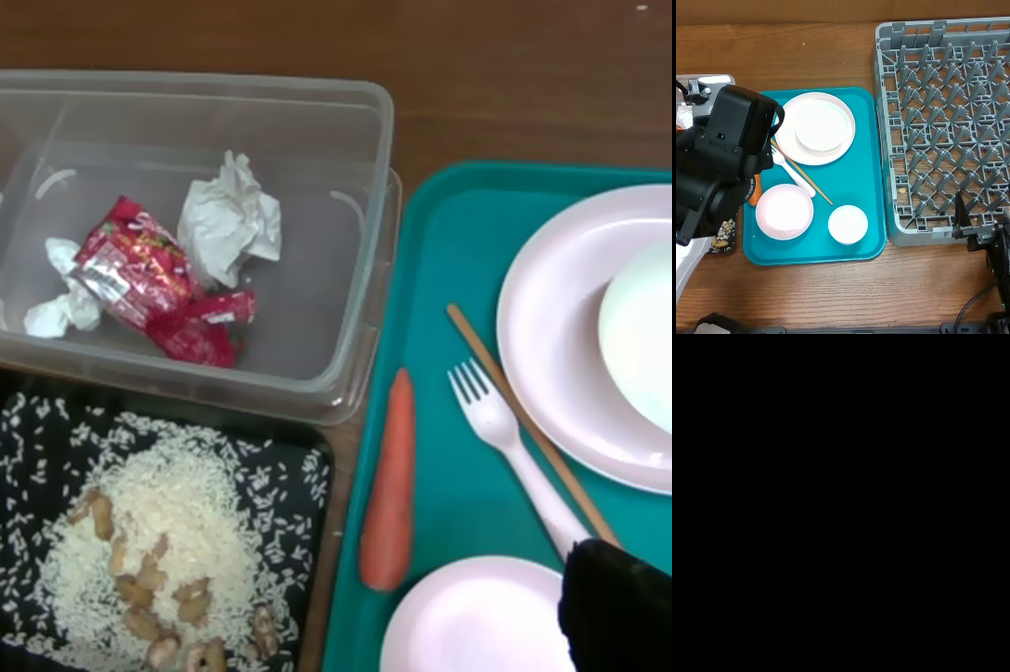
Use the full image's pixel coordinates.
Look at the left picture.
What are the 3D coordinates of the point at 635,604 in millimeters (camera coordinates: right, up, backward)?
(36, -33, -83)

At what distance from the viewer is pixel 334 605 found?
0.370 meters

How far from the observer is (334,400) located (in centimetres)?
41.4

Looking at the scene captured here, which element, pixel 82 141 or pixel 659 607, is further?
pixel 82 141

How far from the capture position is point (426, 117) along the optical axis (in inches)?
18.82

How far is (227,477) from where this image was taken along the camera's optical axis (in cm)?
41.3

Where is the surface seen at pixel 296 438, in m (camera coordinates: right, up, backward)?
(-0.027, -0.066, -0.414)

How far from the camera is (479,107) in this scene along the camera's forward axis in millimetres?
475

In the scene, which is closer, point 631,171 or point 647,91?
point 631,171

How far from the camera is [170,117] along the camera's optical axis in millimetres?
421

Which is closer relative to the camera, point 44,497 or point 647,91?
point 44,497

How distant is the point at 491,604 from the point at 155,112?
36.9cm

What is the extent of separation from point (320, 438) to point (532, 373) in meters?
0.136

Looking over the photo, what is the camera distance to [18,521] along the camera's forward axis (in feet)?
1.381

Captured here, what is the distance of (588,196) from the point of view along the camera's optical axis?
0.438m

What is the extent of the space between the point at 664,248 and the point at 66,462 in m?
0.398

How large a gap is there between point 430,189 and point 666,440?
0.684 ft

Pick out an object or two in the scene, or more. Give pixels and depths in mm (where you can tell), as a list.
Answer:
- chopstick (491,365): 407 mm
- plate (552,318): 413 mm
- orange carrot (387,477): 381 mm
- red wrapper (144,278): 415 mm
- white fork (509,452): 387 mm
- clear tub (144,101)
